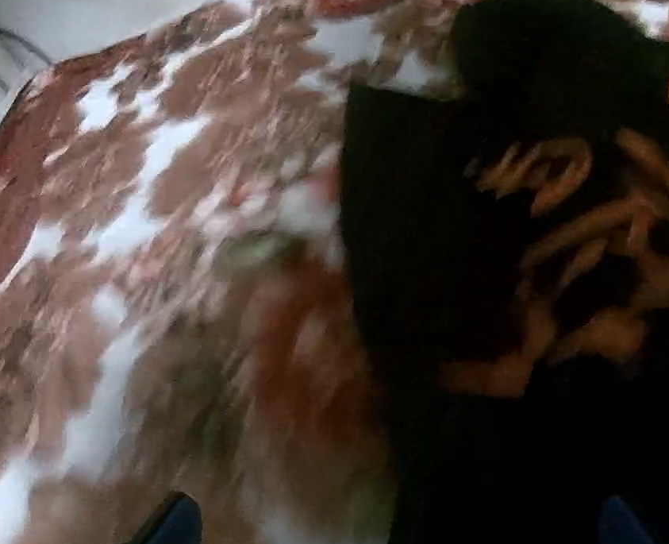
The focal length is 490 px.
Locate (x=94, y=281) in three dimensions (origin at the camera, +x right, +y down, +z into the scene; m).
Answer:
(-0.183, 0.000, 0.341)

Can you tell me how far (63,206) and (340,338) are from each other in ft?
1.179

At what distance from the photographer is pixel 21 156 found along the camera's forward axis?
57.5cm

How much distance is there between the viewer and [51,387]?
0.281 m

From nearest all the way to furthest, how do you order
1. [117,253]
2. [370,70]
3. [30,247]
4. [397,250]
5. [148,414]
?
[397,250] < [148,414] < [117,253] < [30,247] < [370,70]

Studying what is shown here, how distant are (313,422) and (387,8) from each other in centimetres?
52.3

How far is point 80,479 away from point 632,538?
0.260 m

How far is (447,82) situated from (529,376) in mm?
342

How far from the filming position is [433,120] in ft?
0.838

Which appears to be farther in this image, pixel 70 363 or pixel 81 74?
pixel 81 74

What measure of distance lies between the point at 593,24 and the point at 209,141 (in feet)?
1.311

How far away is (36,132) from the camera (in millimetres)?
601

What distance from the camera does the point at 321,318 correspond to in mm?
259

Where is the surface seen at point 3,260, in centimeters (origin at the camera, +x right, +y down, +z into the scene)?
(-33.5, -2.8, 41.2)

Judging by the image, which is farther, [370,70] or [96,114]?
[96,114]

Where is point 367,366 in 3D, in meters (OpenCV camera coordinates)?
(0.016, 0.046, 0.233)

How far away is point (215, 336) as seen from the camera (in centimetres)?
27.1

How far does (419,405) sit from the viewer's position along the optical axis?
180 millimetres

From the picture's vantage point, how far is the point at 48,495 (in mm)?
223

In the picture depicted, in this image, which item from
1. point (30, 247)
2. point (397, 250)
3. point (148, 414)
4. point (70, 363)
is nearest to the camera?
point (397, 250)

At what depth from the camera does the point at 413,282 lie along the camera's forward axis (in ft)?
0.671

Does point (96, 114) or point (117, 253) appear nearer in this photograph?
point (117, 253)

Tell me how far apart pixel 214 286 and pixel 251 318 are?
0.043 meters
